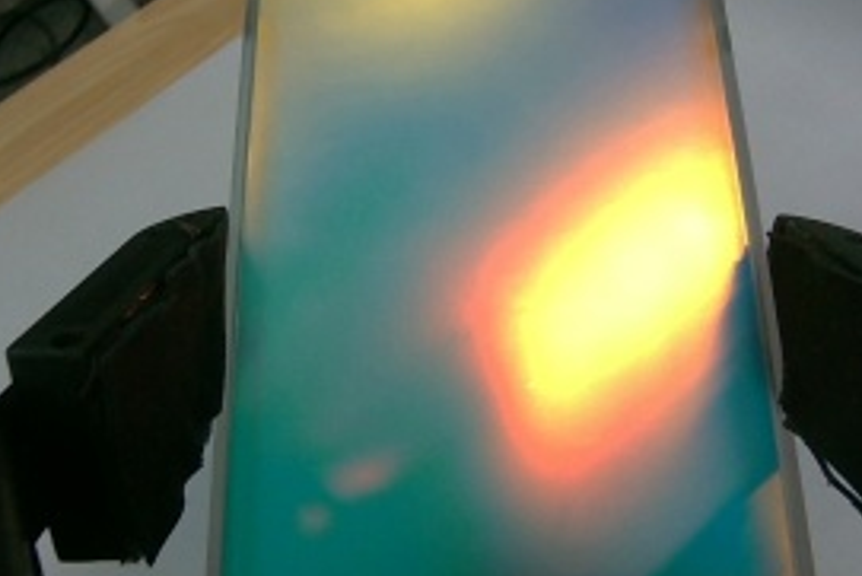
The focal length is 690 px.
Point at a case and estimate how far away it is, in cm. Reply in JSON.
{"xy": [507, 243], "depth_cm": 8.4}
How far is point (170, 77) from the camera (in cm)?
37.3
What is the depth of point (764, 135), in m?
0.27
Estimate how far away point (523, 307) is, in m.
0.08
